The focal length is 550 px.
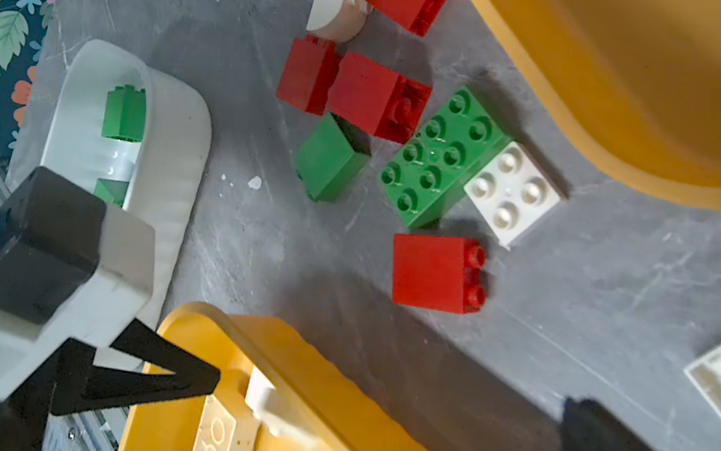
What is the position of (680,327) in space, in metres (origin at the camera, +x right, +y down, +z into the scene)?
(0.113, 0.031, 0.227)

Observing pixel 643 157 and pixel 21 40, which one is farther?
pixel 21 40

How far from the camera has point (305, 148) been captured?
1.068 ft

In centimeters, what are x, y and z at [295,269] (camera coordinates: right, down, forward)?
(-4.2, 2.3, 34.7)

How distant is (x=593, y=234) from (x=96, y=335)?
0.194 m

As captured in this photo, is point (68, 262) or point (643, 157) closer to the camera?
point (68, 262)

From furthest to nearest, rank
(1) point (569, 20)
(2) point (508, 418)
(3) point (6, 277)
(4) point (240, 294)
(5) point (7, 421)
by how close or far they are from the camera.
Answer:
(4) point (240, 294) > (2) point (508, 418) > (1) point (569, 20) > (3) point (6, 277) > (5) point (7, 421)

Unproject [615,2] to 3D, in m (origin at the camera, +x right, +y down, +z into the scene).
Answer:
(0.106, -0.090, 0.236)

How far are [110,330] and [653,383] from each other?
7.67 inches

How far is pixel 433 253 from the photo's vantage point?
0.272 metres

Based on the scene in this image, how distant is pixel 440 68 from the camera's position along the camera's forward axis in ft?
0.951

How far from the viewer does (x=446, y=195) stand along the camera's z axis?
269 mm

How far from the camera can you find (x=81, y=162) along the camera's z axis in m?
0.465

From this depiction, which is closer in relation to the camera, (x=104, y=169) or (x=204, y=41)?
(x=204, y=41)

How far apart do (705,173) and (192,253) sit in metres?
0.321

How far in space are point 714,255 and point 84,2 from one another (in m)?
0.636

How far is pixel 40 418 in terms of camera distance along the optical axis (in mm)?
167

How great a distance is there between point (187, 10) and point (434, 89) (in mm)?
266

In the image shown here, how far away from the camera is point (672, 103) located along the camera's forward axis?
224mm

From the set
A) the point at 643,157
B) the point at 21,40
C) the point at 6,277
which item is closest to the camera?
the point at 6,277

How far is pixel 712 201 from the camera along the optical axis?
0.164 meters

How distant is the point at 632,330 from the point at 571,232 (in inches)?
1.56

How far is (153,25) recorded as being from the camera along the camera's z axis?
1.568ft
